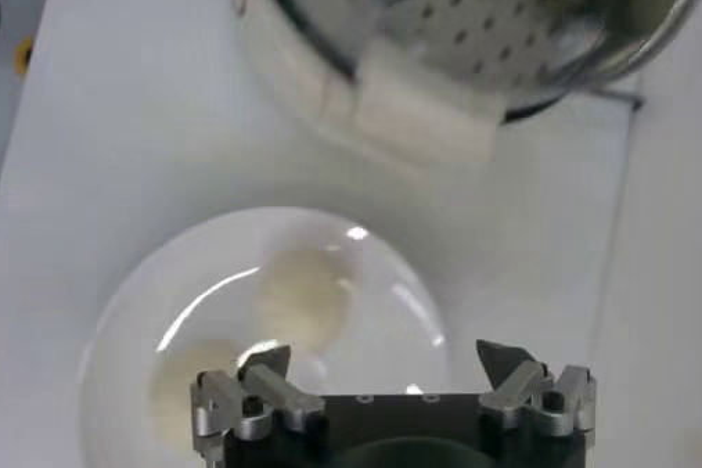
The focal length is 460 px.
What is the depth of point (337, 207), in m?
0.426
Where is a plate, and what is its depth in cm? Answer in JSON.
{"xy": [194, 313], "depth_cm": 38.0}
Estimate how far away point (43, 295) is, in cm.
34.9
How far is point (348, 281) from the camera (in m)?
0.419
